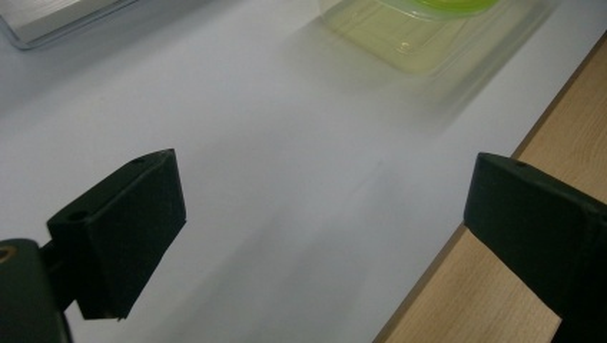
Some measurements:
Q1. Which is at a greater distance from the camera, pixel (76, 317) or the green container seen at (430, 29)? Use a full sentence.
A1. Depth comparison of pixel (76, 317) and the green container seen at (430, 29): the farther is the green container seen at (430, 29).

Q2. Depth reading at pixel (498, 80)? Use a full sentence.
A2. Seen from the camera, pixel (498, 80) lies at a depth of 0.186 metres.

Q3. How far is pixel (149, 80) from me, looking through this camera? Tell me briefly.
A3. The camera is separated from pixel (149, 80) by 0.183 metres.

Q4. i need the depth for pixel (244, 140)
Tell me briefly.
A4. The range from the camera to pixel (244, 140) is 0.161 metres.

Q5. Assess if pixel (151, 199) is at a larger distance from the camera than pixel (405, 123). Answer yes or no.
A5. no

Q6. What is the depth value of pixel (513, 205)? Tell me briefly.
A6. The camera sees pixel (513, 205) at a depth of 0.077 metres.

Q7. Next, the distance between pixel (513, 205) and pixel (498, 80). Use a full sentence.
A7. The segment joining pixel (513, 205) and pixel (498, 80) has a length of 0.142 metres.

